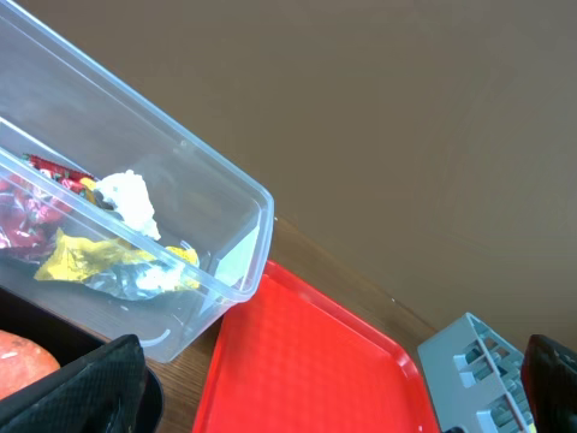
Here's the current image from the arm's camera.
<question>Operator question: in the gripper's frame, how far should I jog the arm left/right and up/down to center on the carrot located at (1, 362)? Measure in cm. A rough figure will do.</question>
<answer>16 centimetres to the left, 7 centimetres down</answer>
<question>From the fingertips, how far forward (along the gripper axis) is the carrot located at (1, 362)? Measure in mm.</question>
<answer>67 millimetres</answer>
